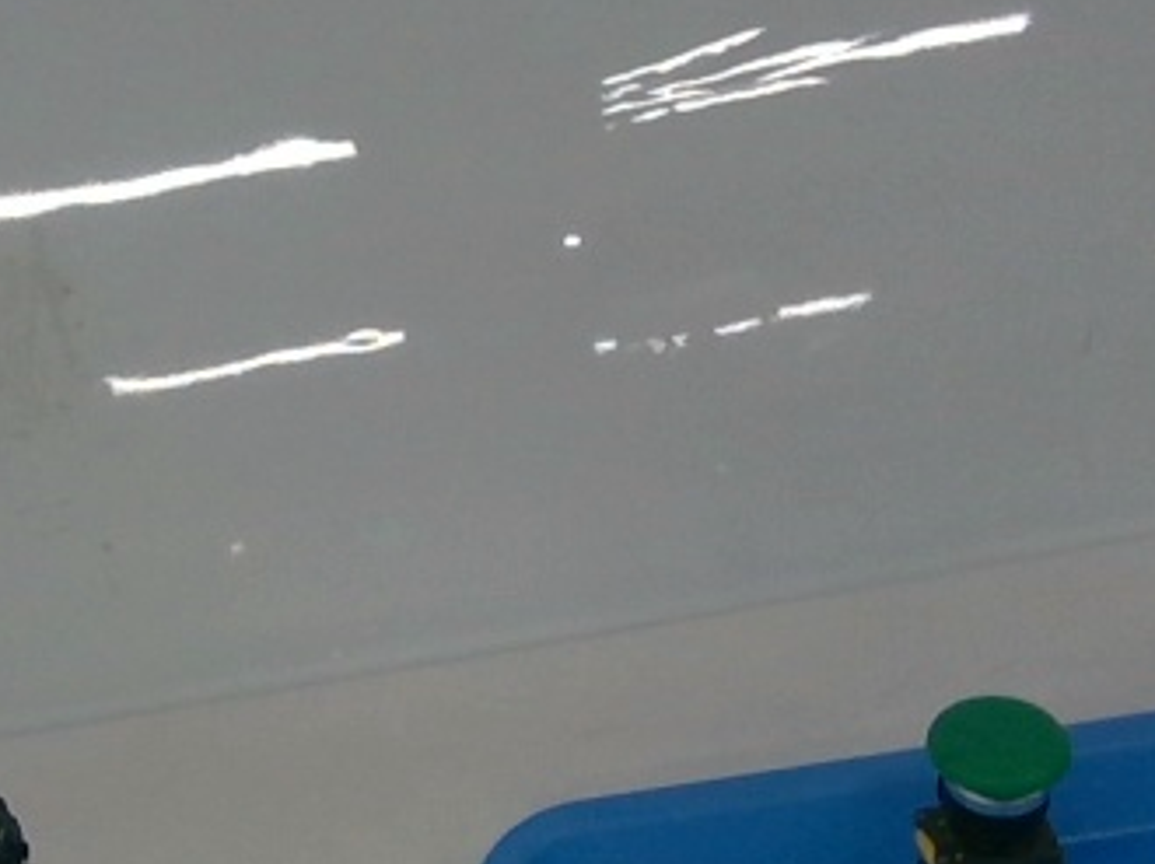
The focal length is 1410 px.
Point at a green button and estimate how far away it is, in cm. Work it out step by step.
Position in the image: (1002, 750)
Endpoints: (929, 750), (1069, 750)
Size in the image = 1069 - 929 = 140 px
Physical size ≈ 3.7 cm
Depth = focal length × physical size / size in the image = 1410 × 3.7 / 140 = 37.3 cm
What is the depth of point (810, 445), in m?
0.591
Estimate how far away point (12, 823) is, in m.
0.099
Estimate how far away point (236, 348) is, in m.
0.580
